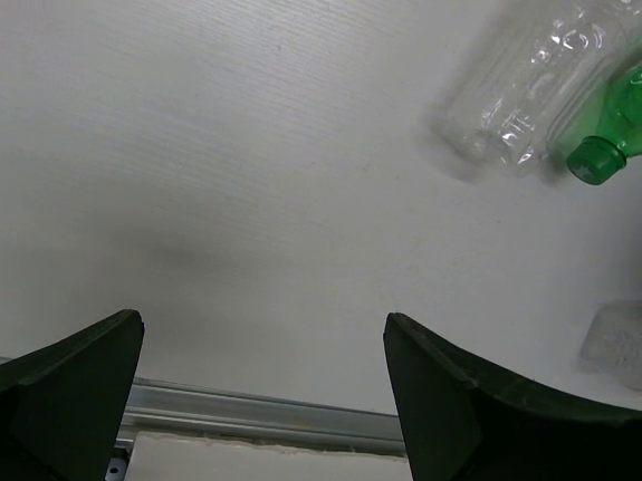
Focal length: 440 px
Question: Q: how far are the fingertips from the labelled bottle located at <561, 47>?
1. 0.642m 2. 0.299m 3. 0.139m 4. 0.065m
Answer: 2

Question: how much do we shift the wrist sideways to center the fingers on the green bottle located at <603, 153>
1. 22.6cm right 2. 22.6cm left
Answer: 1

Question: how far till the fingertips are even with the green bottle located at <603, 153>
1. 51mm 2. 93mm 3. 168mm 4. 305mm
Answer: 3

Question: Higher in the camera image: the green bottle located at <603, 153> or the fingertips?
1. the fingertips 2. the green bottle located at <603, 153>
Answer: 2

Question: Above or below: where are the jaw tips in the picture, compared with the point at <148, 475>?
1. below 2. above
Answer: 2

